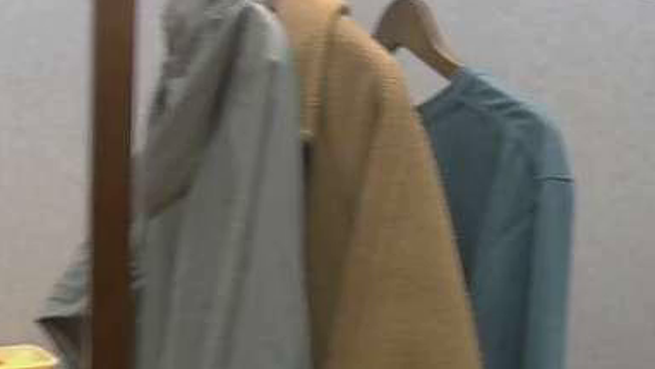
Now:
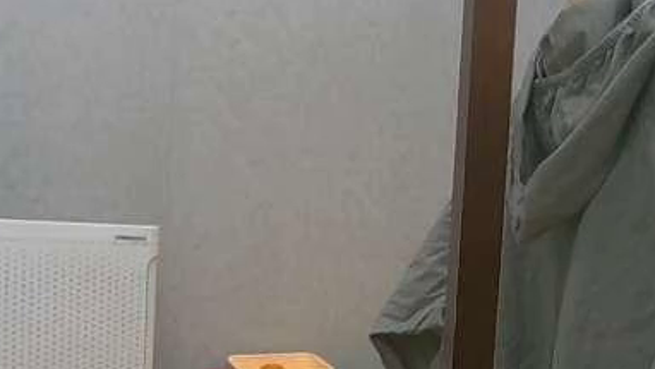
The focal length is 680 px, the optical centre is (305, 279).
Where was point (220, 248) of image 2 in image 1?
out of view
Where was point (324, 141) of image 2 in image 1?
[40, 120]
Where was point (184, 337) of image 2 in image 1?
out of view
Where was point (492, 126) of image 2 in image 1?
[117, 104]
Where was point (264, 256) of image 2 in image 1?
out of view
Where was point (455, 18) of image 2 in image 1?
hidden
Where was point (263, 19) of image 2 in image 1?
out of view
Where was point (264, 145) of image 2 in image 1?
out of view
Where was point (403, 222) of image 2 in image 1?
hidden
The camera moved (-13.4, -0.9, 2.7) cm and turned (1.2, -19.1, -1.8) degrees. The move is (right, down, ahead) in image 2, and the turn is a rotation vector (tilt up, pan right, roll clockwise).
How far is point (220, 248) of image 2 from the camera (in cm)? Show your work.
Match in image 1: out of view, so can't triangulate
Depth by eye ≈ 203.0 cm
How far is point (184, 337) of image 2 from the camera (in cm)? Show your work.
Match in image 1: out of view, so can't triangulate
Depth by eye ≈ 202.3 cm
